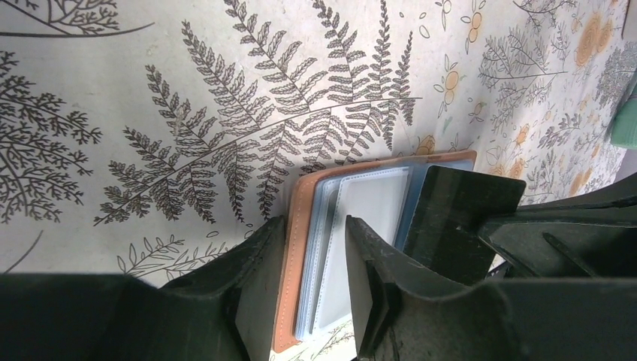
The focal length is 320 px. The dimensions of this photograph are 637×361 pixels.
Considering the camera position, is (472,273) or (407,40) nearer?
(407,40)

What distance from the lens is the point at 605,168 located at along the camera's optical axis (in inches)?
20.29

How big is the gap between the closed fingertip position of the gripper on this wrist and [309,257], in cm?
1.9

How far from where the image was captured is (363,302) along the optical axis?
0.298ft

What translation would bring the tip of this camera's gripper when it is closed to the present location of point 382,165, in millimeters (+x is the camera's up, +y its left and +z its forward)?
(28, -36, 25)

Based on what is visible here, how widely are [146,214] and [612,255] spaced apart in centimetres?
22.6

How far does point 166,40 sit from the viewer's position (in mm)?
100

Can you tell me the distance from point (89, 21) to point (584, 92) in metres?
0.43

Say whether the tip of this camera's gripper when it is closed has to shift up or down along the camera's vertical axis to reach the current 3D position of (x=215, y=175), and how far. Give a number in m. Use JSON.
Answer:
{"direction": "up", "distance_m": 0.022}

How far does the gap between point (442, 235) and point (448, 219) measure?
0.42 inches

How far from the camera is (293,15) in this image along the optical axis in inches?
4.81

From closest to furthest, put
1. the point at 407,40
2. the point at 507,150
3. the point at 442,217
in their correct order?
the point at 407,40, the point at 442,217, the point at 507,150

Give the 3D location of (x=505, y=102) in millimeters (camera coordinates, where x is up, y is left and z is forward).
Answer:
(62, -141, 244)

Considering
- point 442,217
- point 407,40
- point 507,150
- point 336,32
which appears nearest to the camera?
point 336,32

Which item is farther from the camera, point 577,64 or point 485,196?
point 577,64

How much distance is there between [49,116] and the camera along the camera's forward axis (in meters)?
0.09

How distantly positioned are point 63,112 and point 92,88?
1.0cm

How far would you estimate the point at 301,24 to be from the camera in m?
0.12

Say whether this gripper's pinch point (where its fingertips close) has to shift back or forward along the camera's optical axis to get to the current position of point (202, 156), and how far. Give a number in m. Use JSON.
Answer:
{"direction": "back", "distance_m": 0.030}

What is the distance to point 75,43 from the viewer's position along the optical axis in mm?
88

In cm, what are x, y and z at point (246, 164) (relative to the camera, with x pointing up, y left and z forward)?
(0.8, 3.0, 13.2)

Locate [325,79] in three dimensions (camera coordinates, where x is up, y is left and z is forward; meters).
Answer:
(0.045, -0.002, 0.140)

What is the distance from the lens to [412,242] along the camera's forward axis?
19.1cm

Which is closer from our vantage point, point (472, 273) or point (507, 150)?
point (472, 273)

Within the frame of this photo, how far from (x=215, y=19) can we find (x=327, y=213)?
0.301ft

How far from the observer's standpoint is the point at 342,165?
16.4cm

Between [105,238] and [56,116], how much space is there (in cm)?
4.2
